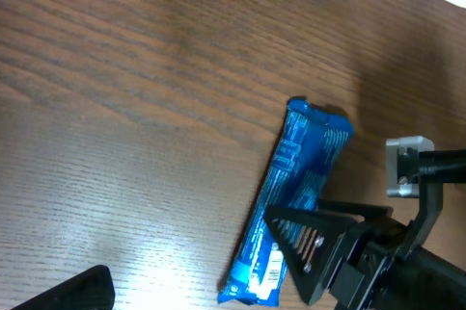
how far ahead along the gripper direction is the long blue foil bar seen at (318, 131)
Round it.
20 cm
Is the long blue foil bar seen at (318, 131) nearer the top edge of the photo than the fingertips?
yes
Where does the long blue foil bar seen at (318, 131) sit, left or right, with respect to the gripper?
right
